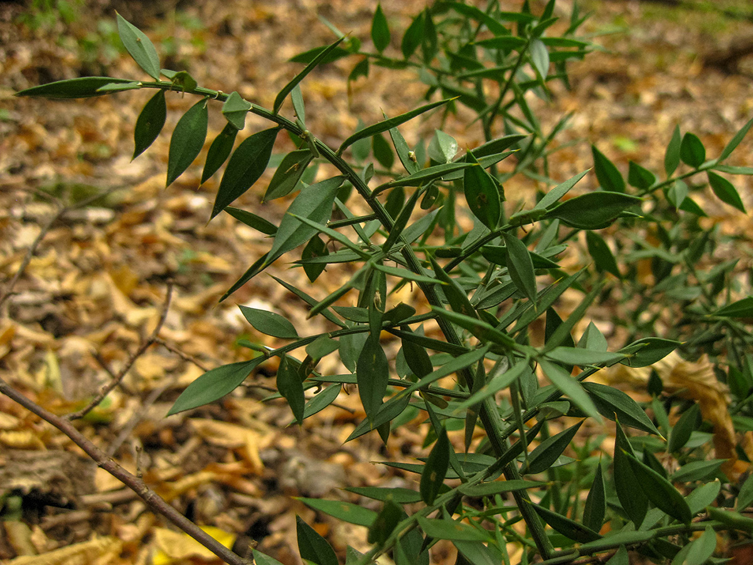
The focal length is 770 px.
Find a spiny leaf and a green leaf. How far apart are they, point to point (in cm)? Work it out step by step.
Spiny leaf: pixel (245, 168), depth ≈ 18.3 cm
Green leaf: pixel (74, 87), depth ≈ 17.2 cm
Gap across the image ≈ 4.0 cm
Depth gap = 18.3 - 17.2 = 1.1 cm
Total distance = √(gap across the image² + depth gap²) = √(4.0² + 1.1²) = 4.1 cm
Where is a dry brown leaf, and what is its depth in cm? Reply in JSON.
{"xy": [694, 390], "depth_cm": 29.1}
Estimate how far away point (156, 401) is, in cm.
40.1
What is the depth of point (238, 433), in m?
0.39
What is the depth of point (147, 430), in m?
0.38
